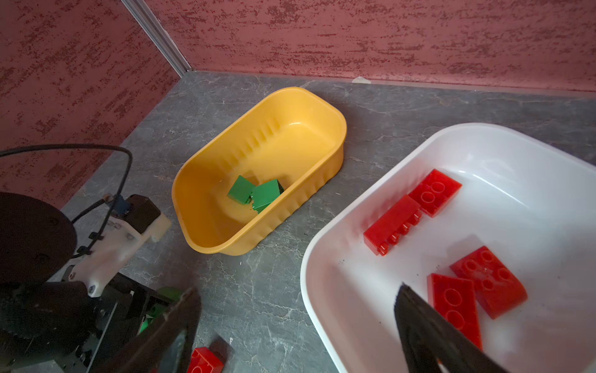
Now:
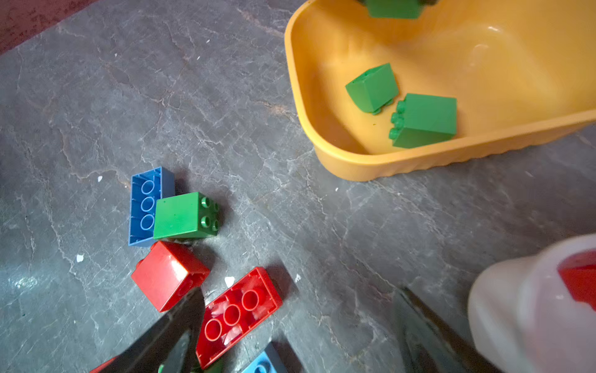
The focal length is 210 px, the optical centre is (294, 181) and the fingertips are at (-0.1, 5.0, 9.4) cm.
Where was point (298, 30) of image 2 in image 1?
[180, 190]
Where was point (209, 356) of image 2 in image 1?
out of view
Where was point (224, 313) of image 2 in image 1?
out of view
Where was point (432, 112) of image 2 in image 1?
[266, 192]
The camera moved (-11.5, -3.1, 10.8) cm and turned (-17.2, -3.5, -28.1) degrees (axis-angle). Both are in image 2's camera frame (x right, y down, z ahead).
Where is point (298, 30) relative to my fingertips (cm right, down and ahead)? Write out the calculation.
Same point in image 1: (180, 190)
Lens distortion: small
Corrected for the turn = (180, 190) rotated by (17.2, 3.5, 28.1) degrees = (213, 74)
Disparity in x = 213 − 298 = -85 px
Pixels from centre = 213 − 294 = -81 px
Depth = (focal length × move right − pixels from centre × move ahead) / disparity = (210 × (-11.5) − (-81) × 10.8) / (-85) = (-2415 − (-874.8)) / (-85) = -1540.2 / (-85) = 18.1 cm
Right of the camera ≈ 0.4 cm
Down from the camera ≈ -12.1 cm
From the fingertips = (right, down, depth) − fingertips = (0.4, -12.1, 18.1) − (-0.1, 5.0, 9.4) = (0.5, -17.1, 8.7) cm
Between the fingers? no
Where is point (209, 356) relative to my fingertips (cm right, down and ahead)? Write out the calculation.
Same point in image 1: out of view, so can't triangulate
Depth by eye ≈ 14.6 cm
Right of the camera ≈ -5.9 cm
Down from the camera ≈ 11.5 cm
From the fingertips = (right, down, depth) − fingertips = (-5.9, 11.5, 14.6) − (-0.1, 5.0, 9.4) = (-5.8, 6.5, 5.2) cm
Between the fingers? no
